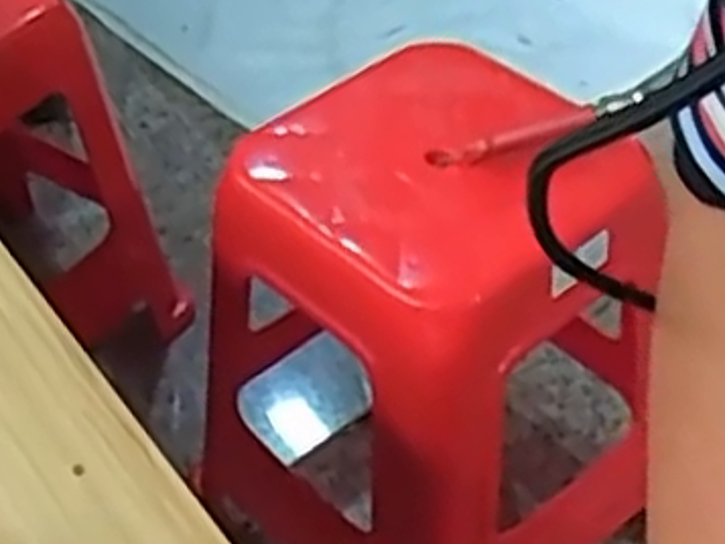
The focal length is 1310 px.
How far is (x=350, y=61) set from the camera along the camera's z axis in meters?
2.131

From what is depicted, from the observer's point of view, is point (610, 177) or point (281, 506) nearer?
point (610, 177)

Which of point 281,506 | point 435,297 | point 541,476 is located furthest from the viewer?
point 541,476

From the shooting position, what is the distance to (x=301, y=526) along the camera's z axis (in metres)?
1.349

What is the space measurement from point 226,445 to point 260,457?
41mm

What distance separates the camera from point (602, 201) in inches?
43.77

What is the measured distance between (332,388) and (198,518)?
94.7cm

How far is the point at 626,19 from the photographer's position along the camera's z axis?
6.921 feet

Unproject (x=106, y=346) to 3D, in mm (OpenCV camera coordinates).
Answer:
(-310, 90, 1574)

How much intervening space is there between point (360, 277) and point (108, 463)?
1.531 ft

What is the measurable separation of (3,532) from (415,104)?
2.255 ft

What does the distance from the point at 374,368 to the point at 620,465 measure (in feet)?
1.057

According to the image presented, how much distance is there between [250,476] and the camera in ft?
4.473

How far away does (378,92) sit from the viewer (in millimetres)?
1222

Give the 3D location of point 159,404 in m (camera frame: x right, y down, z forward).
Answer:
(-0.248, 0.162, 1.594)

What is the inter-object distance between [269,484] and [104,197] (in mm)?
454

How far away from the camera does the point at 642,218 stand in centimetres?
111.9

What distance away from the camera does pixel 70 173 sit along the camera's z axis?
1.606m

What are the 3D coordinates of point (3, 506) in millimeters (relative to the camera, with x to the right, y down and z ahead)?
(-173, 113, 626)

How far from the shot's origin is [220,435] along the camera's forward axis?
4.546 feet

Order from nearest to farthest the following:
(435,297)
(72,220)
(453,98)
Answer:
(435,297)
(453,98)
(72,220)

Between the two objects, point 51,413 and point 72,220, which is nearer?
point 51,413
